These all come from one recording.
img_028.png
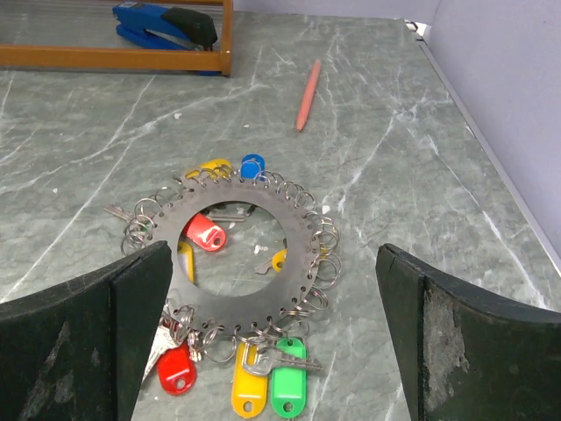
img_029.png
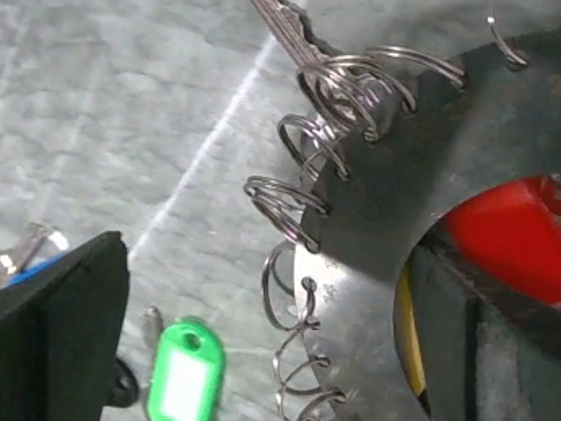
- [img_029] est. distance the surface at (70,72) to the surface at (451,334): 0.15 metres
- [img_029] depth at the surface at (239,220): 0.18 metres
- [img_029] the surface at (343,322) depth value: 0.13 metres
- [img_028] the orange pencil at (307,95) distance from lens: 0.40 metres
